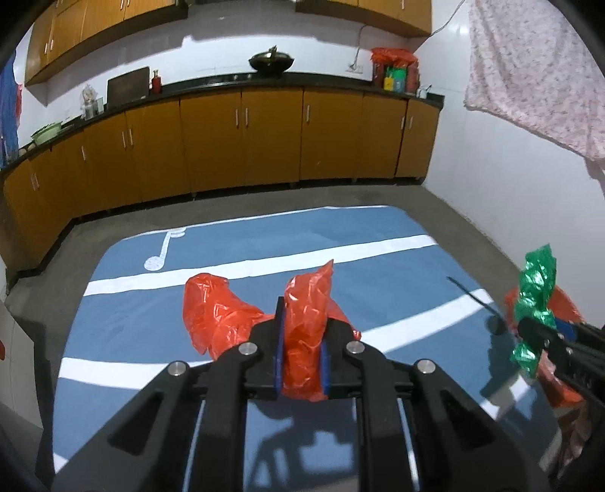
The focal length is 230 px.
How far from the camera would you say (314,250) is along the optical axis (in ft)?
1.014

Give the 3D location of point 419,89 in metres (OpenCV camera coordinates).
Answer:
(1.018, -1.359, 1.459)

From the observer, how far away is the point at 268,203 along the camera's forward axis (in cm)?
145.1

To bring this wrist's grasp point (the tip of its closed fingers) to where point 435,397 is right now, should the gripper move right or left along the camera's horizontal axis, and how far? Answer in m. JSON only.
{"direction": "right", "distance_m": 0.039}

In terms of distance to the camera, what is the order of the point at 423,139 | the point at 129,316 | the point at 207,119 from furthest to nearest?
the point at 423,139, the point at 207,119, the point at 129,316

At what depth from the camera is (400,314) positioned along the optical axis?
0.227 meters

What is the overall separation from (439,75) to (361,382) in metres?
2.201

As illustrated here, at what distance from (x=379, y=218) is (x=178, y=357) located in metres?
0.356

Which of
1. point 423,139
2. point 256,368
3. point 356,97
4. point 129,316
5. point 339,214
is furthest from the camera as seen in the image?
point 423,139

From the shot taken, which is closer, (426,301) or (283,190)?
(426,301)

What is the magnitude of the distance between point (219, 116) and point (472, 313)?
4.757 feet

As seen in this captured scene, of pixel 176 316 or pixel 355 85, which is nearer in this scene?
pixel 176 316

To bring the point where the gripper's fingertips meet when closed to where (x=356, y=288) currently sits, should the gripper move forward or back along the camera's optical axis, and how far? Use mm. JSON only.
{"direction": "forward", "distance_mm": 128}

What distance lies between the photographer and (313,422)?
0.468 ft

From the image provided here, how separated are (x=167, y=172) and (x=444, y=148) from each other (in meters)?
2.067

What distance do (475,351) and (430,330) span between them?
0.206 ft

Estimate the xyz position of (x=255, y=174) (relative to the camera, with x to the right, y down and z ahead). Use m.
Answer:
(-0.306, -0.481, 1.460)

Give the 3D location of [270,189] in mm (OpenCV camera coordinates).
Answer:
(-218, -413, 1613)

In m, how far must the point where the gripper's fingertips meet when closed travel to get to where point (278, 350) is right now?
0.055

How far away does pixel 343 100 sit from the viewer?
4.154 ft

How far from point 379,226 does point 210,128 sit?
49.85 inches

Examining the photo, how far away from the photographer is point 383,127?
1440 mm

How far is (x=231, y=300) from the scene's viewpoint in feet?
0.445

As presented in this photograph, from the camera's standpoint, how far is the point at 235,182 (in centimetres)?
145.8

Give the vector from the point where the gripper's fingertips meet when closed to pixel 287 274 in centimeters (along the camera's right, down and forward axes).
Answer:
(-1.7, -0.2, 14.2)

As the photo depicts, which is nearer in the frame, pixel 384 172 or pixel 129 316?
pixel 129 316

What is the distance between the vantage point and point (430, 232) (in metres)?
1.277
